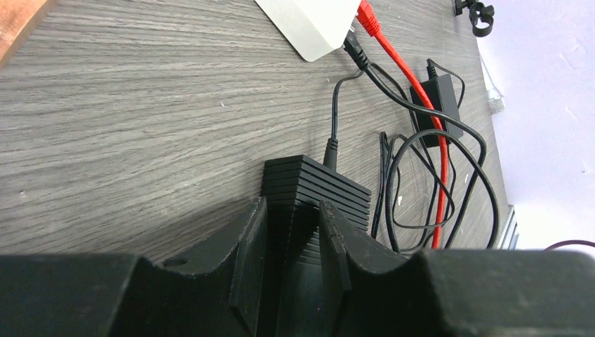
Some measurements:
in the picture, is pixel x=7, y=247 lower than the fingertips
yes
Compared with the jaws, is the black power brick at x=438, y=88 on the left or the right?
right
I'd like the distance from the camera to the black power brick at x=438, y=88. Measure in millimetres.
311
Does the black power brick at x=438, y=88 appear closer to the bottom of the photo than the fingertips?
no
